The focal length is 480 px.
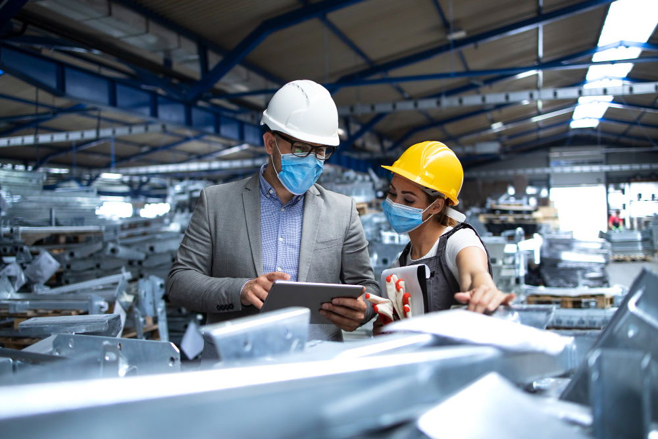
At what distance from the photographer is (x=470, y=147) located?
17078 mm

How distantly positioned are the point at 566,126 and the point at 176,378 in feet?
77.4

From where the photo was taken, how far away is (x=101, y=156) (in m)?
16.3

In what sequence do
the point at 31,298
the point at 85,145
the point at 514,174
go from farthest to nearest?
1. the point at 514,174
2. the point at 85,145
3. the point at 31,298

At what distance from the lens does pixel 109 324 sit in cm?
156

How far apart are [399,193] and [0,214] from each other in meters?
7.30

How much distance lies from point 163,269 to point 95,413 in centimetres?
609

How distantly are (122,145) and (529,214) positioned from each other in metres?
11.9

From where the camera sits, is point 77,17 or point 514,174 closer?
point 77,17

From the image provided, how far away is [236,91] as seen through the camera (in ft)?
29.7

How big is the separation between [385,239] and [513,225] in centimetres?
685

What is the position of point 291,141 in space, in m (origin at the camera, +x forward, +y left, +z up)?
(1.96, 0.15, 0.32)

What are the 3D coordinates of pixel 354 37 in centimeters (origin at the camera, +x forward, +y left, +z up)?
(799, -43, 302)

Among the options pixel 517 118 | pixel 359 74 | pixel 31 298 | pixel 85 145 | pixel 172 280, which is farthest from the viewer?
pixel 517 118

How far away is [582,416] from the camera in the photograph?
73 centimetres

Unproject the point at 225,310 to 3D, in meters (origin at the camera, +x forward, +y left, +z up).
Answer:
(1.79, 0.39, -0.34)

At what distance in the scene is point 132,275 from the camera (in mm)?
6332

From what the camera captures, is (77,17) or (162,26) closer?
(77,17)

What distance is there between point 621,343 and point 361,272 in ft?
4.46

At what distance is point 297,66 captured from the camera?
8641mm

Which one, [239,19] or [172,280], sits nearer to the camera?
[172,280]

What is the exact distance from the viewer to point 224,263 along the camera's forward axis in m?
1.96

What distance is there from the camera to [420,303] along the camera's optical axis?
1745 millimetres
